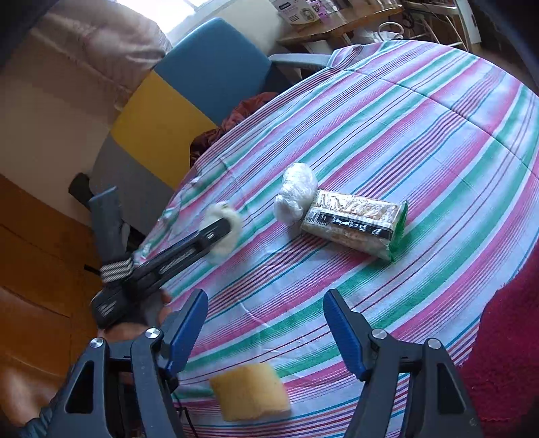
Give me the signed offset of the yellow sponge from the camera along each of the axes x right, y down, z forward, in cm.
[-1.2, 13.9, 14.4]

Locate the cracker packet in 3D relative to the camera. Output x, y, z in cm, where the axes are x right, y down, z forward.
[8.0, -1.0, 17.4]

